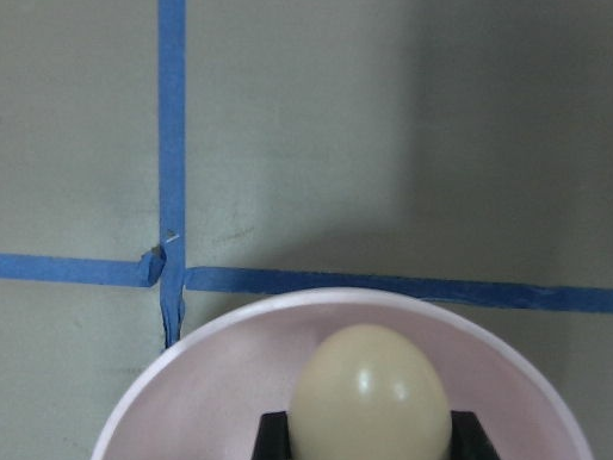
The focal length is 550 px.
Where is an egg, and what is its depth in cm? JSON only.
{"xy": [370, 410], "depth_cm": 13.9}
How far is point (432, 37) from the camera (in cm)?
19.9
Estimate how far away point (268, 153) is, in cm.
20.7
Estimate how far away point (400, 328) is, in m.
0.198
